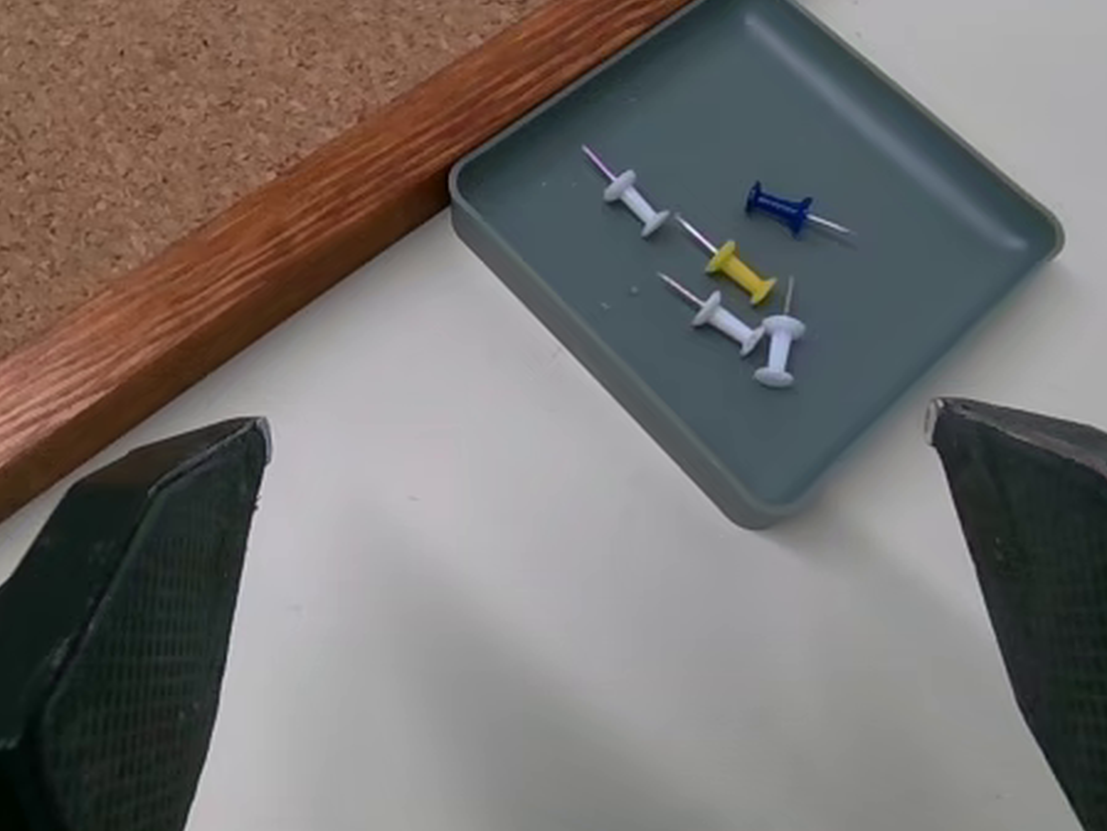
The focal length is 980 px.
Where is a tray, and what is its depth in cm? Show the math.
Position in the image: (893, 122)
Opposite edges: (597, 67), (911, 388)
Size in the image = sqrt((911 - 597)**2 + (388 - 67)**2) = 449 px
Actual size ~ 9.0 cm
Distance = focal length * actual size / size in the image = 980 * 9.0 / 449 = 19.6 cm
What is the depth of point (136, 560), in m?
0.07
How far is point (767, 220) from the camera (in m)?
0.20
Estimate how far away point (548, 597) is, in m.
0.17
